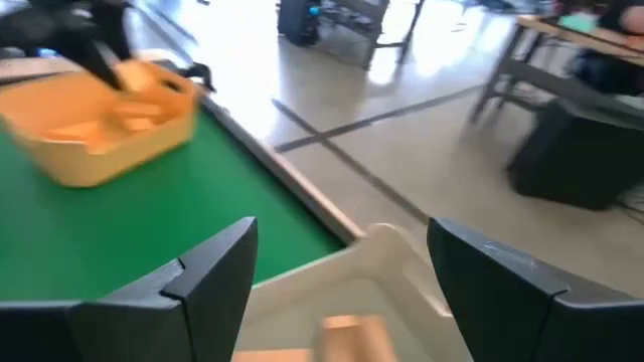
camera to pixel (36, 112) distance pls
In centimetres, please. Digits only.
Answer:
39.0
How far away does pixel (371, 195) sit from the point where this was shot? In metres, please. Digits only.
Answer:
1.744
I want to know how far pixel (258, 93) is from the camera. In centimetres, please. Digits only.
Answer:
240.4
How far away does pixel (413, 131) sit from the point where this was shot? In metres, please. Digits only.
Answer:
2.366
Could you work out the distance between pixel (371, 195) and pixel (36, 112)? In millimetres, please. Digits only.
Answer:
1499
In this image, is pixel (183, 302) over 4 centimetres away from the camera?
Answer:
Yes
